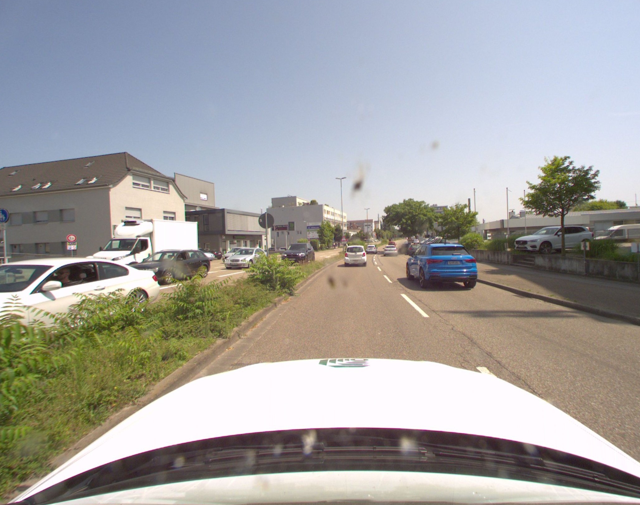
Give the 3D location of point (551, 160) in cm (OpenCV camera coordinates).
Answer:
(1115, -436, 1373)

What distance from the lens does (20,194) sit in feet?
107

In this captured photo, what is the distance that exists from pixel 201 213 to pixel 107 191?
16893 millimetres

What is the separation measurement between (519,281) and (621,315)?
4.94m

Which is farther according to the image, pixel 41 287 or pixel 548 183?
pixel 548 183

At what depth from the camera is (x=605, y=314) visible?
19.2ft

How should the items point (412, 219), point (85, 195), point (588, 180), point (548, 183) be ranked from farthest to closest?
point (412, 219)
point (85, 195)
point (548, 183)
point (588, 180)

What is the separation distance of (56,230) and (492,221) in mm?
56013

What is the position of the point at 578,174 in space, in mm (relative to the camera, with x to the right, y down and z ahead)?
(10994, -3252, 12059)

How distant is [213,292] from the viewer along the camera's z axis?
5320 mm

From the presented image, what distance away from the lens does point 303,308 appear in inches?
298

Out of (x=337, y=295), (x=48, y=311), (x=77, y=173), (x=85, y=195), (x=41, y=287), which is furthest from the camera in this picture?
(x=77, y=173)

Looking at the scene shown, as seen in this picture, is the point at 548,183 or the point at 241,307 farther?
the point at 548,183

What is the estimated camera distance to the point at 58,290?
211 inches

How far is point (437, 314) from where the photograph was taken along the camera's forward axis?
637 cm

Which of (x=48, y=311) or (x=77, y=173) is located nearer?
(x=48, y=311)

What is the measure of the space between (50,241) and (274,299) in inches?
1399

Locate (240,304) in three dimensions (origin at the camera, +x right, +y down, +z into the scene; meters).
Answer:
(-1.60, 1.06, 6.39)

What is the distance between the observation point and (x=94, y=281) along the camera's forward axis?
6.06 meters

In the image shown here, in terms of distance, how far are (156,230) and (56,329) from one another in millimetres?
18112

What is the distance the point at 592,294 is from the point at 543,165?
354 inches

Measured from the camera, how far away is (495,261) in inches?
769

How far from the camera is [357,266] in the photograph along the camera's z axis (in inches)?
858
